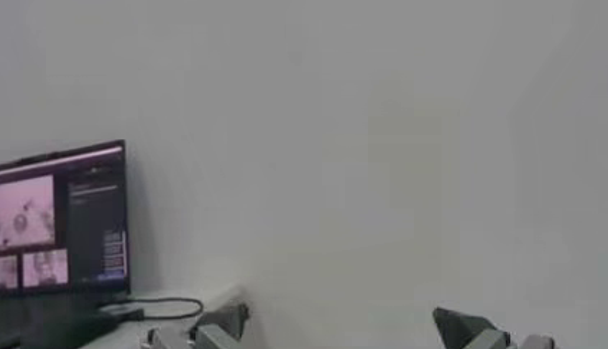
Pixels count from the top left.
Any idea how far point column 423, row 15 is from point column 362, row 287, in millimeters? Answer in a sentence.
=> Between point column 423, row 15 and point column 362, row 287, the distance is 407 millimeters.
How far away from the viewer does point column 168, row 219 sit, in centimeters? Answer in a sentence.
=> Measured from the camera, point column 168, row 219 is 81.0 centimeters away.
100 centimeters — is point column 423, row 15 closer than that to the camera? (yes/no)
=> yes
